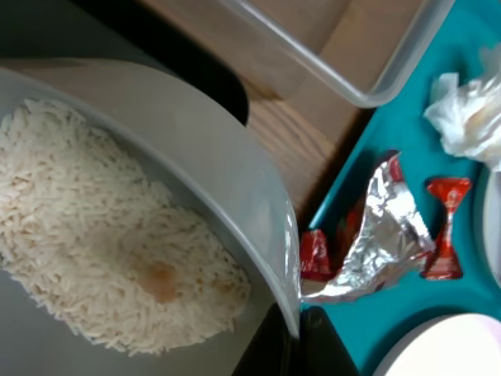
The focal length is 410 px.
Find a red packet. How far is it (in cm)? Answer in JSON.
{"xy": [449, 189], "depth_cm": 32.6}
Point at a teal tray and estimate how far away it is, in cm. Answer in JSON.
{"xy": [373, 320], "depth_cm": 32.3}
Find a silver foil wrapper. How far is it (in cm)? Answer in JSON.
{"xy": [392, 247], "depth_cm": 30.0}
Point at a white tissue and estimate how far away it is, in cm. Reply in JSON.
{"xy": [480, 120], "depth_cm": 30.5}
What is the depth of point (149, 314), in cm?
13.1
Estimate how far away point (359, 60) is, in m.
0.31
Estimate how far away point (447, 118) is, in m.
0.31
